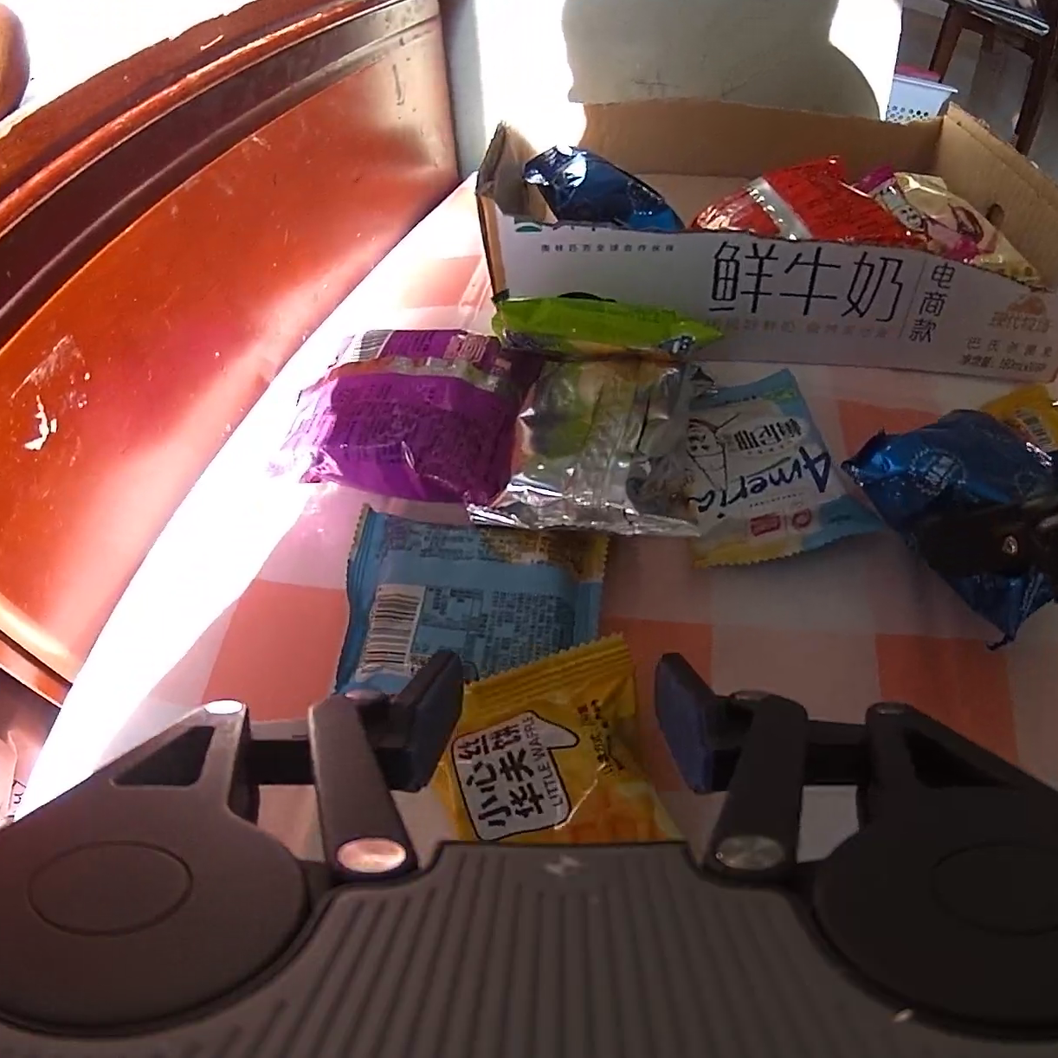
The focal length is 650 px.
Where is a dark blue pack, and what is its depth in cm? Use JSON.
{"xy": [959, 496], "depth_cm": 16.8}
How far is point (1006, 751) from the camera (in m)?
0.165
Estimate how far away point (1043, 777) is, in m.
0.158
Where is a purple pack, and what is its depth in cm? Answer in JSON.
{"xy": [405, 427], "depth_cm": 21.8}
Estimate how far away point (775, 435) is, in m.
0.228
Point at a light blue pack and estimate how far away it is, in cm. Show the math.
Position in the image: (474, 596)
Opposite edges: (347, 599), (598, 624)
Size in the image = sqrt((598 - 347)**2 + (624 - 599)**2) = 252 px
Physical size ~ 7.8 cm
Depth = focal length * physical size / size in the image = 650 * 7.8 / 252 = 20.1 cm
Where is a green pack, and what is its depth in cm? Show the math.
Position in the image: (604, 327)
Opposite edges: (493, 326), (715, 326)
Size in the image = 715 - 493 = 222 px
Physical size ~ 7.4 cm
Depth = focal length * physical size / size in the image = 650 * 7.4 / 222 = 21.7 cm
